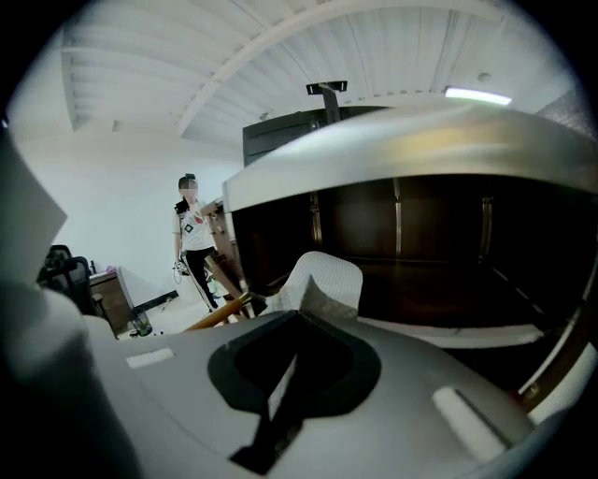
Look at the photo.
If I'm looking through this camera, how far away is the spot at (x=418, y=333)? 16.4 centimeters.
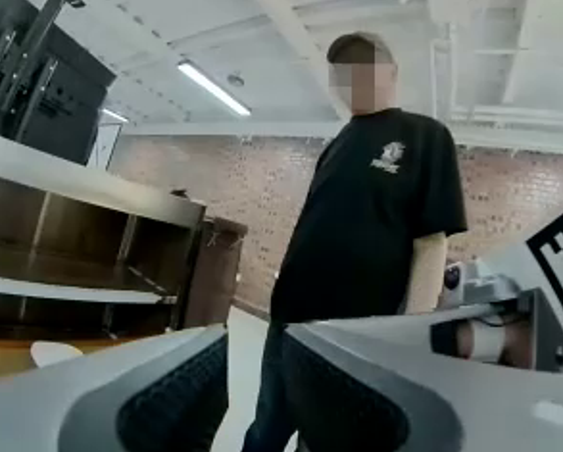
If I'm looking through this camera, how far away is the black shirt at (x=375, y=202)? 65.0 centimeters.
